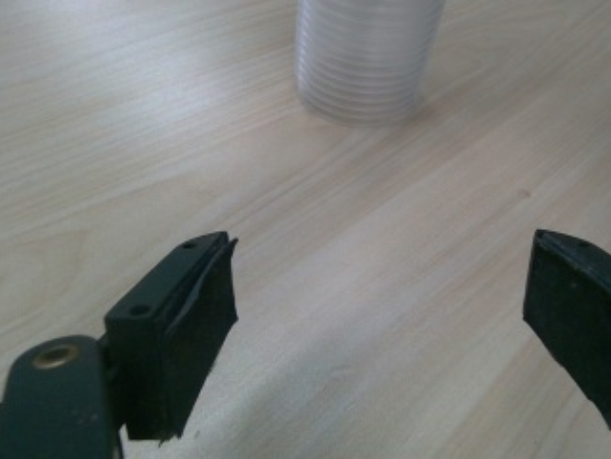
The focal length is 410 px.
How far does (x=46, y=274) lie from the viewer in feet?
0.52

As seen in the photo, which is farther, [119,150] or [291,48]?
[291,48]

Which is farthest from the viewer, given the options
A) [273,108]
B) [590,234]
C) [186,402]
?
[273,108]

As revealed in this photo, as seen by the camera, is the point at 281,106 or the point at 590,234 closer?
the point at 590,234

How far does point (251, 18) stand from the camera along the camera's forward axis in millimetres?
276

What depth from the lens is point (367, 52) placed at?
0.19 m

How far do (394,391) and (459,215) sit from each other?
0.286 feet

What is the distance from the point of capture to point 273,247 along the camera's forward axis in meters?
0.17

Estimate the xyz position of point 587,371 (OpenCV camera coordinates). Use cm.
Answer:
(5.4, 2.7, 7.4)

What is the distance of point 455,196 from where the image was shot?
191 millimetres

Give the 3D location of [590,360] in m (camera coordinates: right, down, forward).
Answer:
(0.054, 0.025, 0.073)

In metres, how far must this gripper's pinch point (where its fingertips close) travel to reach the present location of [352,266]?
0.06

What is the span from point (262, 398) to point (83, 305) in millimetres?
73

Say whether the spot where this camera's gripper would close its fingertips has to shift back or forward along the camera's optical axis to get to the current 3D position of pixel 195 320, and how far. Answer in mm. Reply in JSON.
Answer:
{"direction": "back", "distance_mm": 32}

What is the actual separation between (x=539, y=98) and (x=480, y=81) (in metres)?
0.04

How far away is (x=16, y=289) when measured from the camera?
6.09 inches

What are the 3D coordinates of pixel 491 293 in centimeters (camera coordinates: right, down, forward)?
(7.5, 2.6, 16.1)

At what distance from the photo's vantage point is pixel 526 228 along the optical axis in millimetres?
182

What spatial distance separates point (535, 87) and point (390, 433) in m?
0.23

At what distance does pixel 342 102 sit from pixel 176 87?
91mm

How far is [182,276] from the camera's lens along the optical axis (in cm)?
7.9

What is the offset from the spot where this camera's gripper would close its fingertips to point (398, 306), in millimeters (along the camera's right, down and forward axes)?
(16, 23, 45)

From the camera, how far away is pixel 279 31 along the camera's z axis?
26.9 cm

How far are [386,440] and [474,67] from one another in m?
0.23

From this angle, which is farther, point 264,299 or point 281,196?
point 281,196

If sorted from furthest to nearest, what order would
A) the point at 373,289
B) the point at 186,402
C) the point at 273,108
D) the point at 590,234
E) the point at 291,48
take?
the point at 291,48 → the point at 273,108 → the point at 590,234 → the point at 373,289 → the point at 186,402

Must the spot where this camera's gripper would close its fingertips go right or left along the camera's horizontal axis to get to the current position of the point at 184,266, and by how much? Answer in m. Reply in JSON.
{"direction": "left", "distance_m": 0.043}
